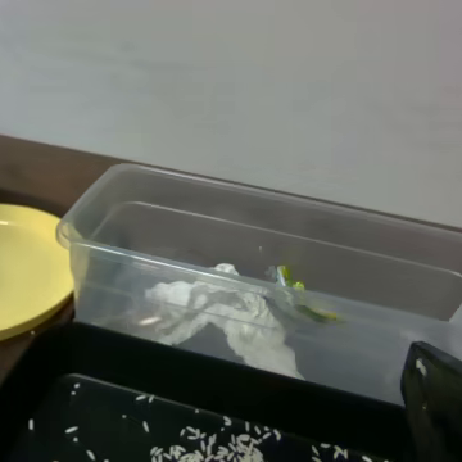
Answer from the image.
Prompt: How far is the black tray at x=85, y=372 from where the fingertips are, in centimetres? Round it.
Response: 21 centimetres in a straight line.

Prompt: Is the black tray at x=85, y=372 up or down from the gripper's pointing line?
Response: It's down in the gripper's frame.

